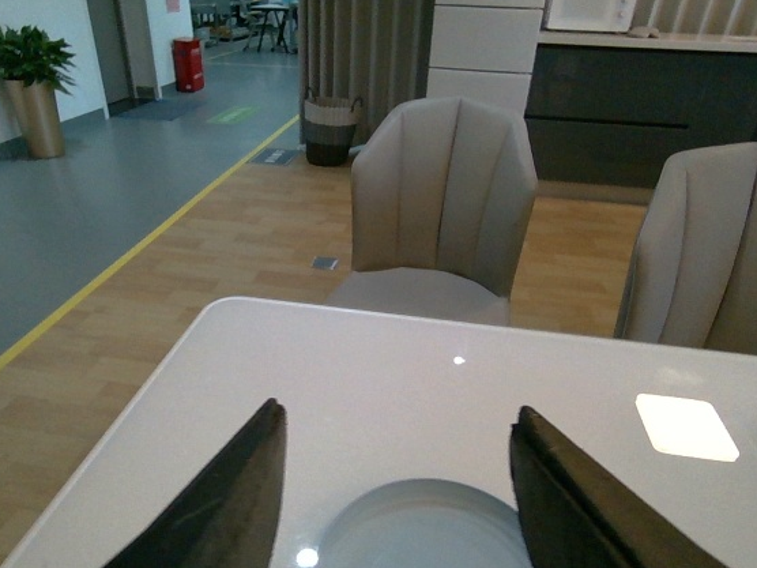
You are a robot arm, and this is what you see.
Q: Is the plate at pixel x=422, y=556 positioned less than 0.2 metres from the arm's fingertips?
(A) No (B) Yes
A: A
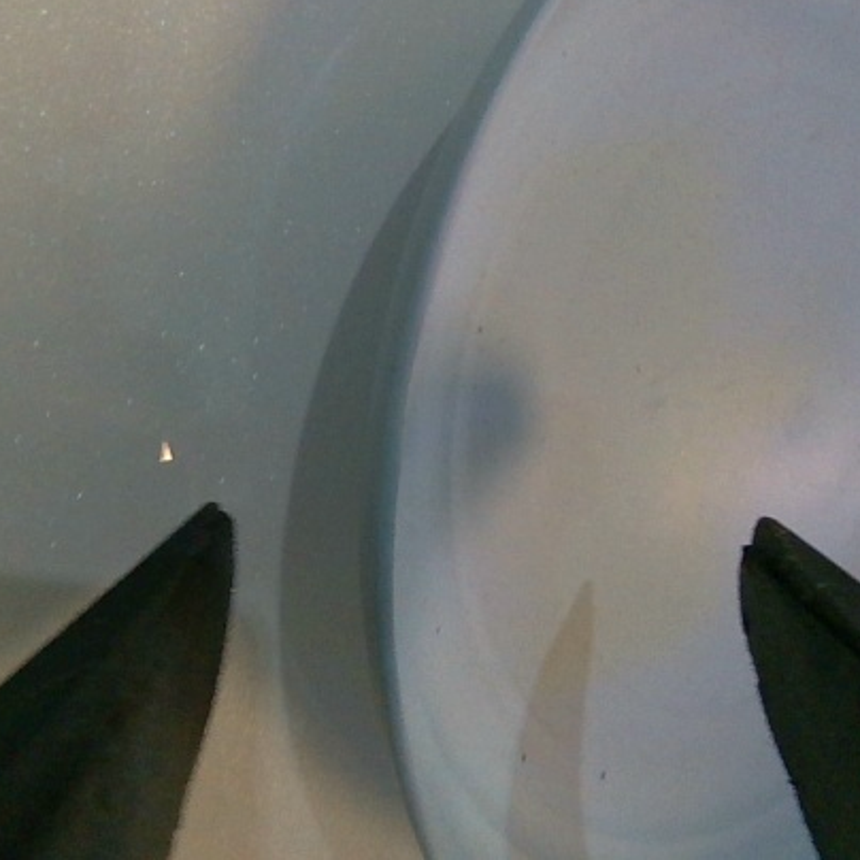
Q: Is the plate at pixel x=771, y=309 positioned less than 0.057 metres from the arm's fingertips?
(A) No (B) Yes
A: A
